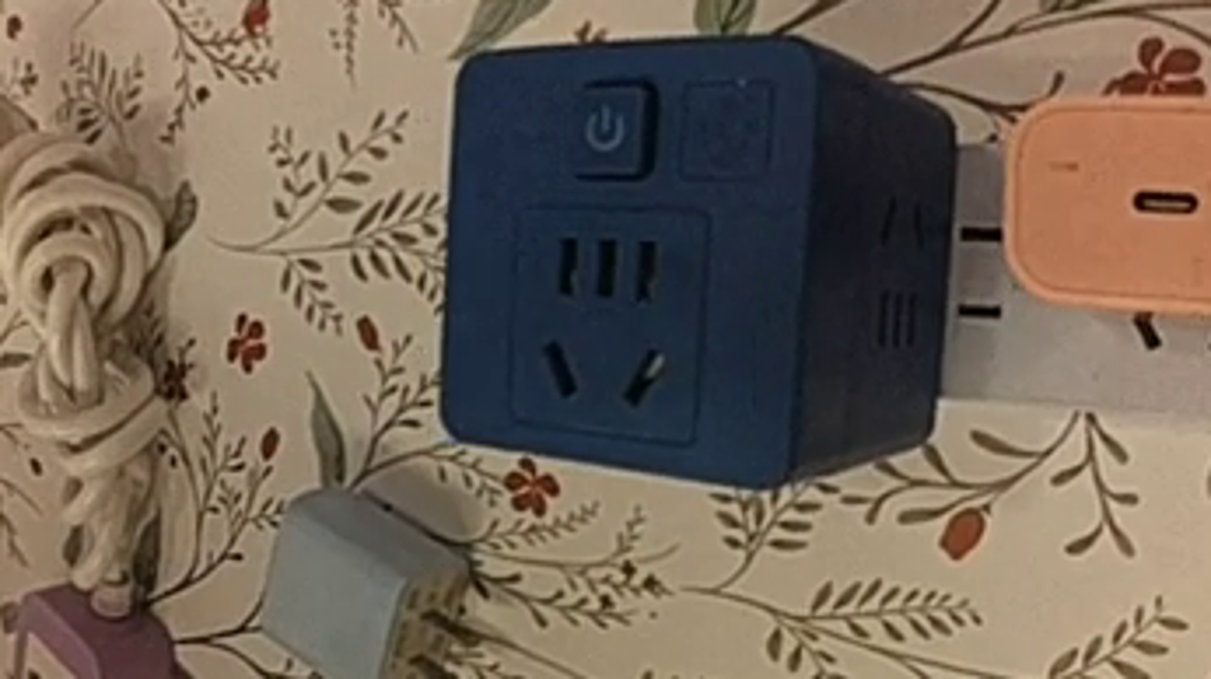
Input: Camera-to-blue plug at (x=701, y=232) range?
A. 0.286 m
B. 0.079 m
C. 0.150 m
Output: C.
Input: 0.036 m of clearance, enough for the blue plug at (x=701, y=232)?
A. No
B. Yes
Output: A.
